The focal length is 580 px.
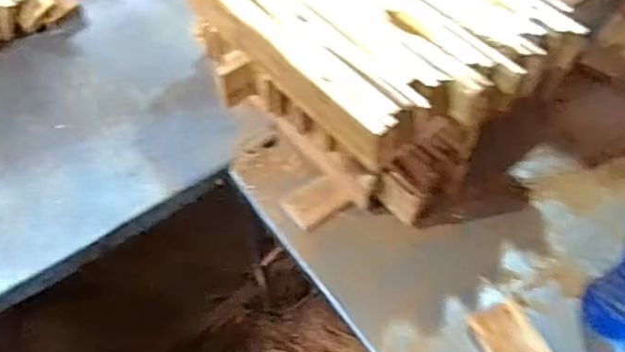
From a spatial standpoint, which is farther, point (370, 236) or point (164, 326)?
point (164, 326)

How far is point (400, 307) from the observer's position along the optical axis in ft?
2.895

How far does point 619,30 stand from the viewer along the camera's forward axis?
1212mm

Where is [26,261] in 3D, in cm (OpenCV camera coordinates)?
(-43.3, 13.0, 89.2)

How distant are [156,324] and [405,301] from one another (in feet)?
2.584

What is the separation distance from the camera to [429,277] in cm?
90.6

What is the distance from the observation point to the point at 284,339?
147.7cm

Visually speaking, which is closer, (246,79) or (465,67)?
(465,67)

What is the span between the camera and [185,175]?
1004 mm

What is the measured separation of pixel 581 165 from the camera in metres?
1.030

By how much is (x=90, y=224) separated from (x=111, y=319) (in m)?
0.560

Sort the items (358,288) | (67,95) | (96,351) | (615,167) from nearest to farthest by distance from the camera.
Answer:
(358,288), (615,167), (67,95), (96,351)

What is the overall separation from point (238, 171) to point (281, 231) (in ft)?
0.455

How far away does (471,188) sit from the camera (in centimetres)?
99.5

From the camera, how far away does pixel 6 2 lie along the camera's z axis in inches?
47.63

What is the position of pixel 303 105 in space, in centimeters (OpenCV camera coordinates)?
(-1.4, -10.6, 87.7)

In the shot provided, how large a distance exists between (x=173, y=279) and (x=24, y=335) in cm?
34.8

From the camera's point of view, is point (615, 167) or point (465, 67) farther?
point (615, 167)

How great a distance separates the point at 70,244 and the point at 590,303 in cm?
80.5

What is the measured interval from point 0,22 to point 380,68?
2.718 feet

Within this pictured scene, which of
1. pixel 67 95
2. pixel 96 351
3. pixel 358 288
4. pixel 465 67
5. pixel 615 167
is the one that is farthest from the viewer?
pixel 96 351

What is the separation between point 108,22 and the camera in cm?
125.2

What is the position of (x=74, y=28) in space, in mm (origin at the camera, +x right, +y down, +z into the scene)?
(-503, -311, 1251)
